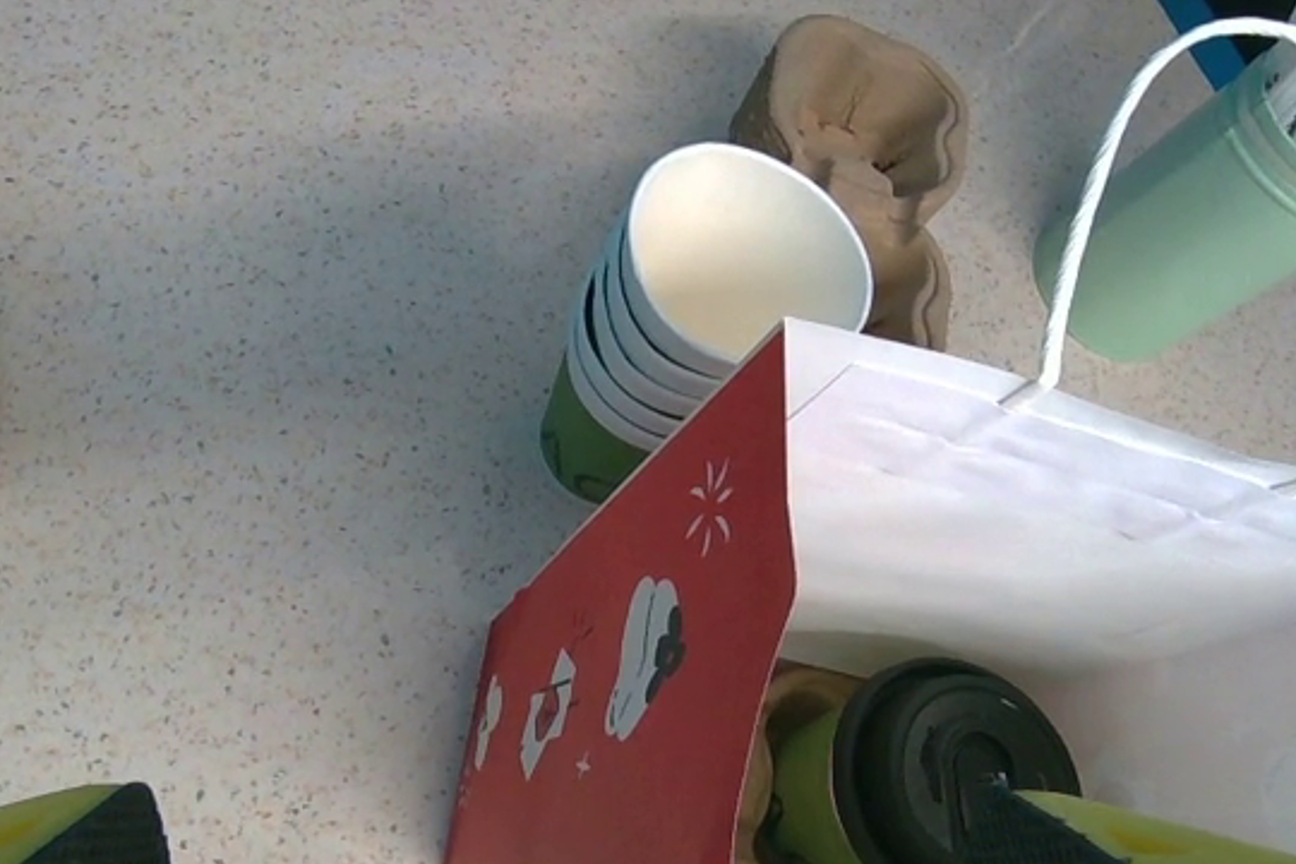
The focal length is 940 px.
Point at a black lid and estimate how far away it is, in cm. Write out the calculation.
Pixel: (939, 728)
Endpoints: (860, 857), (1018, 689)
Size in the image = √((1018 - 860)² + (857 - 689)²) = 231 px
Physical size ≈ 8.1 cm
Depth = focal length · physical size / size in the image = 940 · 8.1 / 231 = 33.0 cm
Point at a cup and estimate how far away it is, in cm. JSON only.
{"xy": [735, 248], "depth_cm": 33.7}
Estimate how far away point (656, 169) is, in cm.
31.0
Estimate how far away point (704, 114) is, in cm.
56.4
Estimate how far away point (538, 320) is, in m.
0.483
